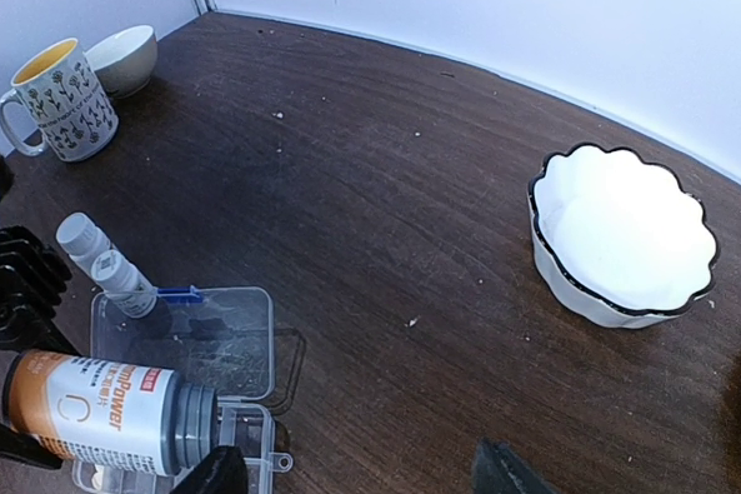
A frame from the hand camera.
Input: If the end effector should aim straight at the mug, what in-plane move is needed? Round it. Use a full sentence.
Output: The planar move that aligns the end effector with the mug is 30 cm left and 9 cm up.
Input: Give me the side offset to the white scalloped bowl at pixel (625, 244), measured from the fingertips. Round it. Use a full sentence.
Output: Lining my fingers up with the white scalloped bowl at pixel (625, 244) takes a sideways move of 19 cm right.
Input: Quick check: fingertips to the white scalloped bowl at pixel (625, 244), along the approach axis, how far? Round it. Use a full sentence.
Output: The axial distance from the jaws to the white scalloped bowl at pixel (625, 244) is 18 cm.
